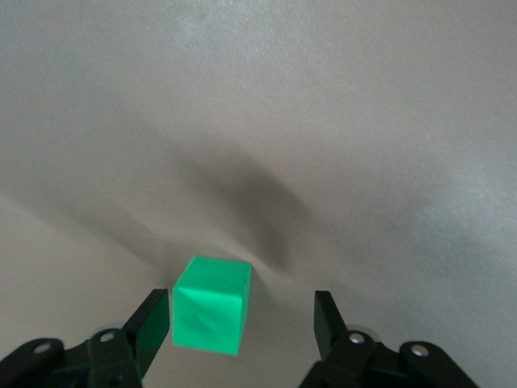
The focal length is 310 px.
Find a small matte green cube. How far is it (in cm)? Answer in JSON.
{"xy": [212, 305], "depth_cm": 14.2}
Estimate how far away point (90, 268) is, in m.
0.182
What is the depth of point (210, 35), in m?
0.141
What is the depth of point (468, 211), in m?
0.149
